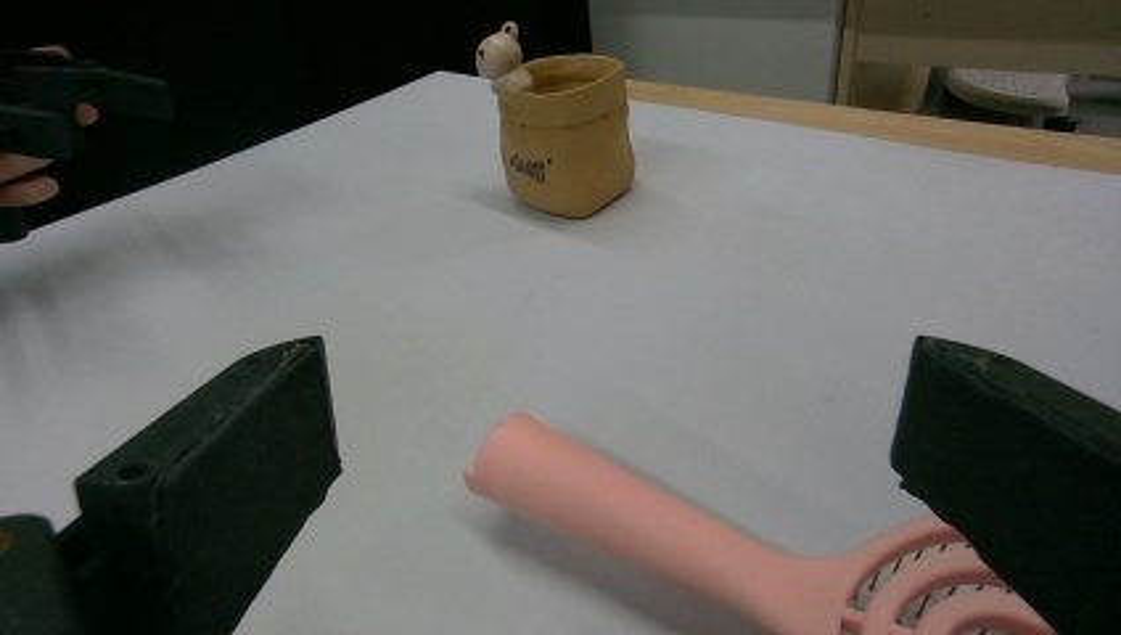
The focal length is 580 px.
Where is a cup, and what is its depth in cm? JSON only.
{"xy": [567, 130], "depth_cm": 31.5}
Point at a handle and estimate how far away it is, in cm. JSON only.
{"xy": [622, 509], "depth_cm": 16.4}
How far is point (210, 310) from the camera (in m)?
0.34
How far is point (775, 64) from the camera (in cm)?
146.9
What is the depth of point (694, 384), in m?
0.23
